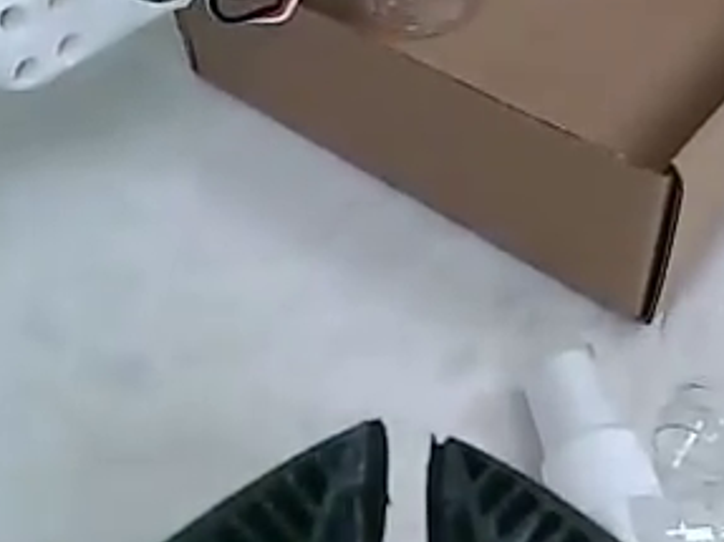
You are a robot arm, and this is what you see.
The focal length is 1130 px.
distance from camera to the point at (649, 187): 0.23 metres
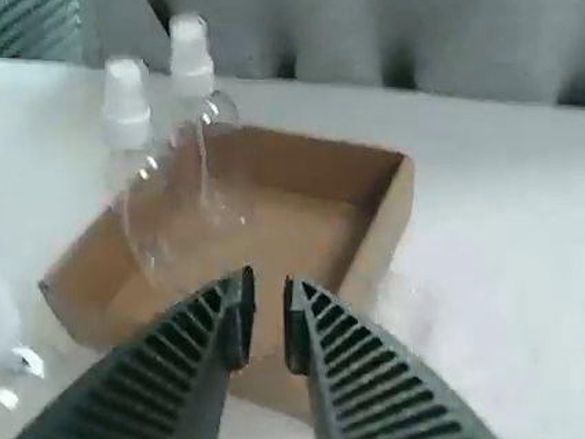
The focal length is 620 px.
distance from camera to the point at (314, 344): 0.11 metres
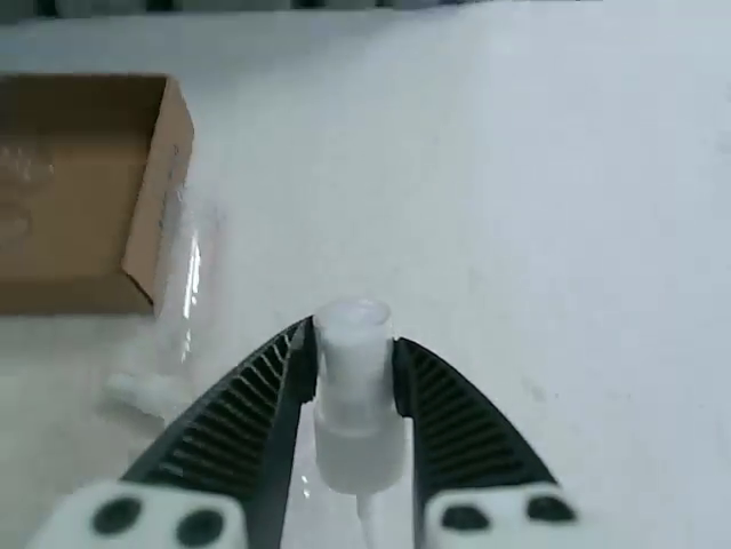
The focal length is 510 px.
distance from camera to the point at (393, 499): 0.28 metres
